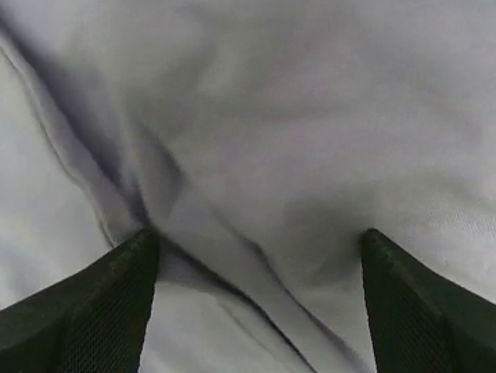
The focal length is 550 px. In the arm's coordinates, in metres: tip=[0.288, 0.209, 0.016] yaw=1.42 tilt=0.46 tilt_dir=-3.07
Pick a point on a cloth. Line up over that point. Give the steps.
Cloth: at (257, 46)
Going straight down, the gripper lands at: (258, 236)
Error right in the image ≈ -0.001 m
Error up in the image ≈ 0.051 m
Image right, in the arm's axes = (cos(yaw), sin(yaw)) = (cos(1.42), sin(1.42)) = (0.150, 0.989)
Image up, in the arm's axes = (-sin(yaw), cos(yaw)) = (-0.989, 0.150)
Move = error right · image right + error up · image up = -0.001 · (0.150, 0.989) + 0.051 · (-0.989, 0.150) = (-0.051, 0.007) m
Goal = tip + move = (0.288, 0.209) + (-0.051, 0.007) = (0.237, 0.216) m
Length of the move = √((-0.051)² + 0.007²) = 0.051 m
Lined up before the move (within 0.02 m)? 0.051 ≥ 0.02, so no
